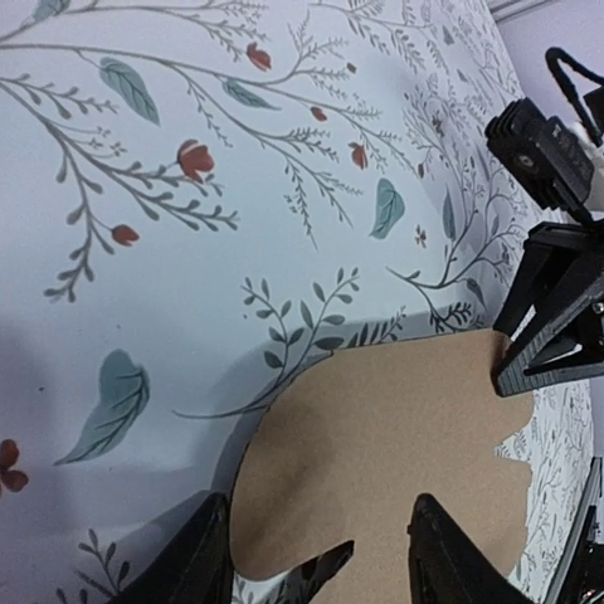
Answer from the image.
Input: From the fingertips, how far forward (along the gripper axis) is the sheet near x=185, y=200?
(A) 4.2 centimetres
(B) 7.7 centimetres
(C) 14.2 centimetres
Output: (A) 4.2 centimetres
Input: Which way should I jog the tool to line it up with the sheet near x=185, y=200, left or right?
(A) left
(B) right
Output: (A) left
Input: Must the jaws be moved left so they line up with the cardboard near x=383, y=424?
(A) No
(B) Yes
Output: (A) No
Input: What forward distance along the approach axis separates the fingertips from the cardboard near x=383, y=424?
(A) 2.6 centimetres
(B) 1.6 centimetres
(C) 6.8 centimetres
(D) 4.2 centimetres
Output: (D) 4.2 centimetres
